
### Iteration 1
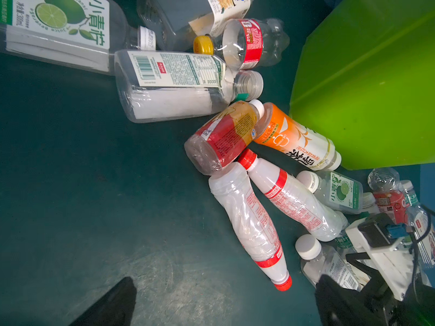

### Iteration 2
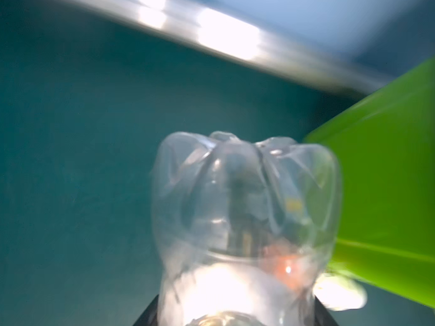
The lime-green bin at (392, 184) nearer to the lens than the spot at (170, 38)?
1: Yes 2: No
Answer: 1: Yes
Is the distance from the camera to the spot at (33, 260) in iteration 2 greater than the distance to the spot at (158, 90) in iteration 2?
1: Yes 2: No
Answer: 2: No
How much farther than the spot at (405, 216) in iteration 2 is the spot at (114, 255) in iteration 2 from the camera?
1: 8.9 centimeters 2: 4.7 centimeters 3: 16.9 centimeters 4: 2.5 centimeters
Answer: 1: 8.9 centimeters
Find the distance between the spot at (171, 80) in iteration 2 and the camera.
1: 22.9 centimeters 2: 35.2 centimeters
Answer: 2: 35.2 centimeters
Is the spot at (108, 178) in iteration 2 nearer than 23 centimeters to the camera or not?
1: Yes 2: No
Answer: 2: No
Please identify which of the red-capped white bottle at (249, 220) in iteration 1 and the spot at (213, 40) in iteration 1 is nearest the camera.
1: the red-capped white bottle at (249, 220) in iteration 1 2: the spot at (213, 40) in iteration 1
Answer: 1: the red-capped white bottle at (249, 220) in iteration 1
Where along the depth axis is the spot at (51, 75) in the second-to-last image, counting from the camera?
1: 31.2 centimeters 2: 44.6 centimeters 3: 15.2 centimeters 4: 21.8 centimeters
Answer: 4: 21.8 centimeters
